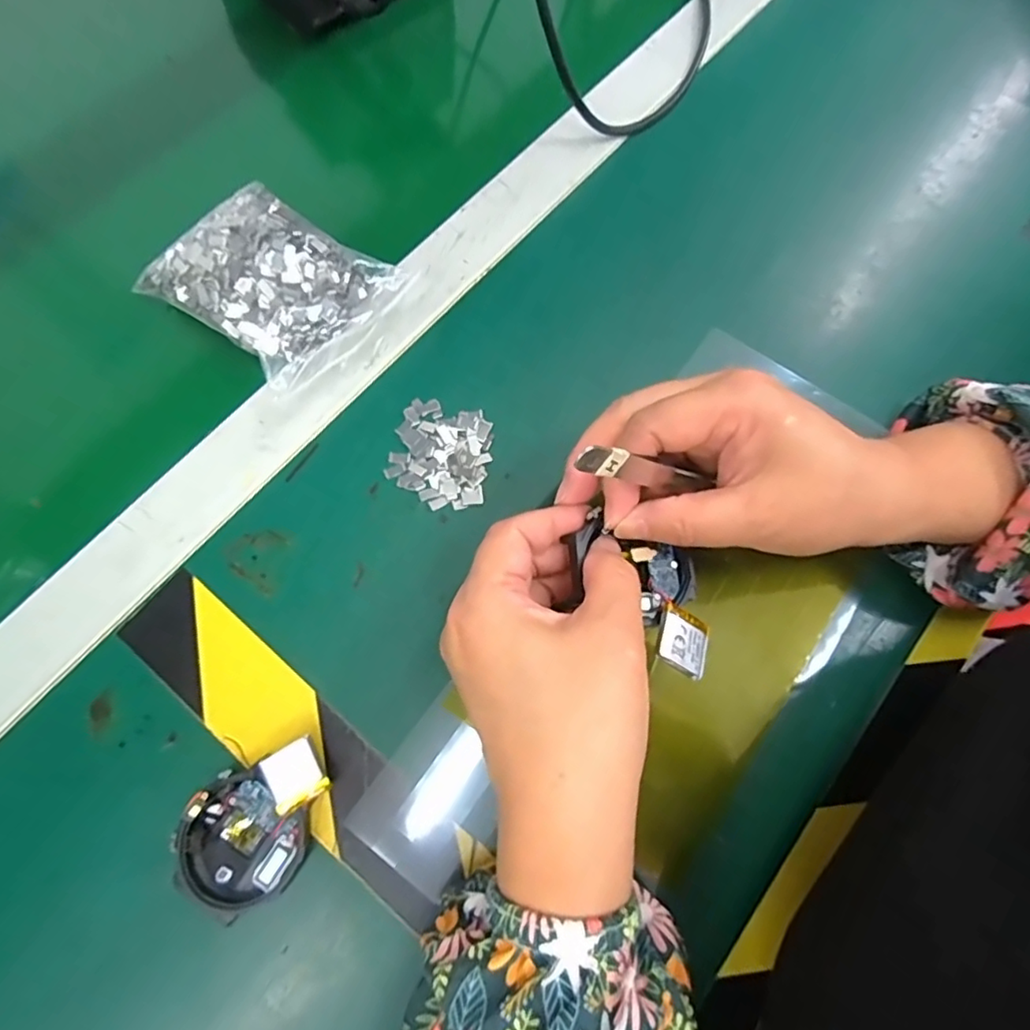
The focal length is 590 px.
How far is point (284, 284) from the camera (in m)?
0.296
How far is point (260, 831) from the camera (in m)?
0.226
